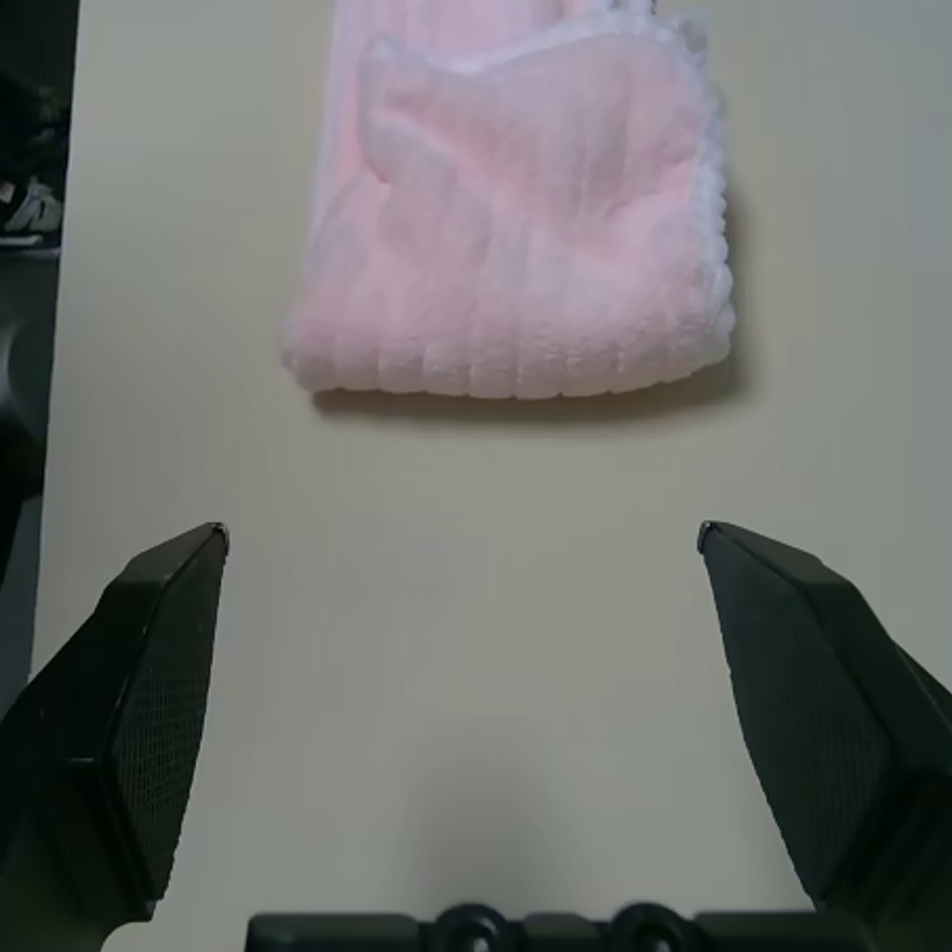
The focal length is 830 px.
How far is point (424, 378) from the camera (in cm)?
24.6
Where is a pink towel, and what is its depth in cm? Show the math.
Pixel: (517, 241)
Edge pixels: (314, 199), (723, 199)
Size in pixels = 723 - 314 = 409 px
Real size ≈ 13.3 cm
Distance from the camera = focal length × real size / size in pixels = 830 × 13.3 / 409 = 27.0 cm
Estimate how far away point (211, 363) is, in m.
0.276
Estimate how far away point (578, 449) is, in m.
0.235
